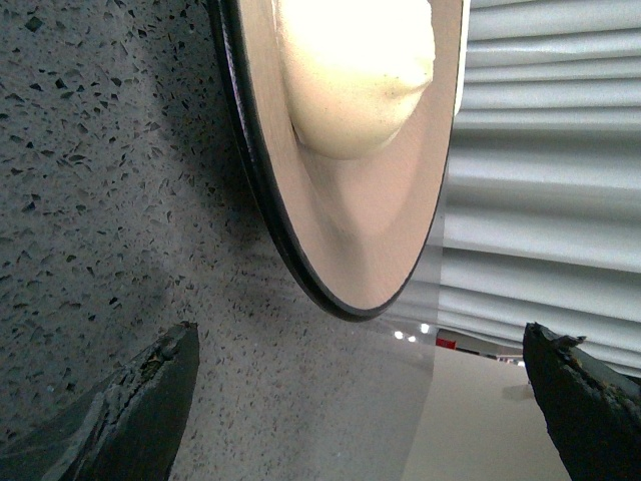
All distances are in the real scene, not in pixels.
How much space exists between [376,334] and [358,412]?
0.213 ft

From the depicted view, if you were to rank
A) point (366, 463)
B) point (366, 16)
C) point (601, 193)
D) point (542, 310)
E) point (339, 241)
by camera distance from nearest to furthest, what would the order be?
1. point (366, 16)
2. point (339, 241)
3. point (366, 463)
4. point (601, 193)
5. point (542, 310)

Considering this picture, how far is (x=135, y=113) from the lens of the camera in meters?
0.103

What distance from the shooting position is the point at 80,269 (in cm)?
9.5

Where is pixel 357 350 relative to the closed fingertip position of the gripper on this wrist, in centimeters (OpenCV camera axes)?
(1.9, 5.7, 20.1)

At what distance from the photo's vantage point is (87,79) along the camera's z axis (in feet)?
0.298

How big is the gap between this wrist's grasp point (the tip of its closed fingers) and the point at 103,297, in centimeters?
6.4

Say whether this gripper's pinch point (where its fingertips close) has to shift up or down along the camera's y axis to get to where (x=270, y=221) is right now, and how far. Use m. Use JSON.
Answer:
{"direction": "up", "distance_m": 0.027}

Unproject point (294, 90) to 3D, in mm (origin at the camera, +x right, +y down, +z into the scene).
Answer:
(-6, -36, 94)

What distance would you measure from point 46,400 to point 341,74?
0.101 meters

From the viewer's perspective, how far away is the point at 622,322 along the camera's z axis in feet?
1.851

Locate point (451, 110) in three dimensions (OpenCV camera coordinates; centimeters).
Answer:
(8.0, -8.3, 24.4)

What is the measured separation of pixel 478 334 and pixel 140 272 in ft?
2.208

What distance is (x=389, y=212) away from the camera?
196 mm

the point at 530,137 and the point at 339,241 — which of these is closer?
the point at 339,241

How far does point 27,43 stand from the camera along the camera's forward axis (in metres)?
0.079

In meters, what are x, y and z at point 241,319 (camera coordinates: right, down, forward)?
(-0.031, 0.029, 0.158)

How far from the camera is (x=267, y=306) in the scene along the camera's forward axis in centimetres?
17.6

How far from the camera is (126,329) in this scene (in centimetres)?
10.9

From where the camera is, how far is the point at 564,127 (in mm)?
514

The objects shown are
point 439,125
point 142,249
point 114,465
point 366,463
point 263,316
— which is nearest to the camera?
point 114,465

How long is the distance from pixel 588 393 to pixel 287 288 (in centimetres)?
13.2

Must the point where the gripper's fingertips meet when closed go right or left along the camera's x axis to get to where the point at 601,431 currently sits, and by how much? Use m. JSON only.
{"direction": "right", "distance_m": 0.046}

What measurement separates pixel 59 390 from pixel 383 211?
0.472 feet

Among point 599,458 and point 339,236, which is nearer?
point 599,458

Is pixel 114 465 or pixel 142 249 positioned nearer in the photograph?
pixel 114 465

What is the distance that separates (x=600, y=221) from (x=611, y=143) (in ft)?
0.358
